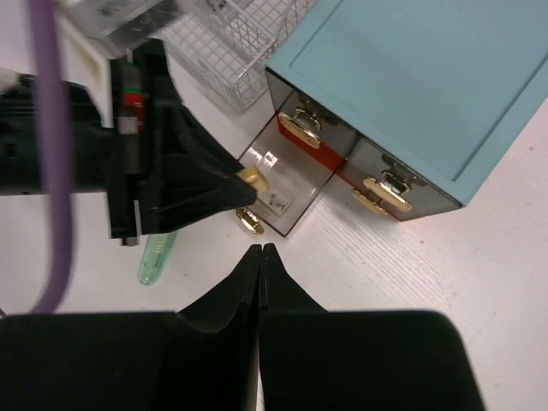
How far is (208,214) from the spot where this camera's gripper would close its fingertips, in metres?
0.097

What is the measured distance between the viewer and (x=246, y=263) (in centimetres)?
11.8

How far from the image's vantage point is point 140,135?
16.3 cm

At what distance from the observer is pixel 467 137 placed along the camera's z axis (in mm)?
216

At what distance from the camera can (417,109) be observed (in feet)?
0.725

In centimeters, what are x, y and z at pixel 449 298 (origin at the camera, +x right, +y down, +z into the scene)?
(17.8, 9.2, 34.3)

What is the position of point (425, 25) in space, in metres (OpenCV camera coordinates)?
(0.102, -0.124, 0.228)

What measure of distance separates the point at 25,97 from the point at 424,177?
223mm

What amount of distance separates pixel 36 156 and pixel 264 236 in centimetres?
23.7

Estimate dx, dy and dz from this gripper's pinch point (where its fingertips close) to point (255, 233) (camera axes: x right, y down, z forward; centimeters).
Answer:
(-1.6, 0.8, 21.3)

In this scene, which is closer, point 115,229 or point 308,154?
point 115,229

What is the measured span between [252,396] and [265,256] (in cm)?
5.9

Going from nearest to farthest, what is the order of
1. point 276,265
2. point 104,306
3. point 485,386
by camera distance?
point 276,265, point 485,386, point 104,306

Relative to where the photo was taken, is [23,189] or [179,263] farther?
[179,263]

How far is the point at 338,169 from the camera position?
33.6 cm

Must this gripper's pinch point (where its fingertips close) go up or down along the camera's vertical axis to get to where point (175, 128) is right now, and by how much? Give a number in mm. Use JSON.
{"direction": "up", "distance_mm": 59}

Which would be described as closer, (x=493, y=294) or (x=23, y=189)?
(x=23, y=189)

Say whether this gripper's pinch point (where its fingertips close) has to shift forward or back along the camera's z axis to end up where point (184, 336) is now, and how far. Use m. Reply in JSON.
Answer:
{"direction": "back", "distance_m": 0.112}

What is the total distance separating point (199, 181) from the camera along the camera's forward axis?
210 millimetres

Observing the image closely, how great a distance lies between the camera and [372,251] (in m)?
0.354

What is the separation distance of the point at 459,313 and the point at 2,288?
0.500 m

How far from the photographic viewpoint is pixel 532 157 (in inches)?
13.92

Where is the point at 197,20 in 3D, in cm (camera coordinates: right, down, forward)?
(-9.4, -22.4, 40.2)

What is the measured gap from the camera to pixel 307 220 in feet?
1.193

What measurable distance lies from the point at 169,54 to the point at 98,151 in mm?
281

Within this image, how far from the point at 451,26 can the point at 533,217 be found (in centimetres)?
23.2

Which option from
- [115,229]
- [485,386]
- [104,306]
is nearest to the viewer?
[115,229]
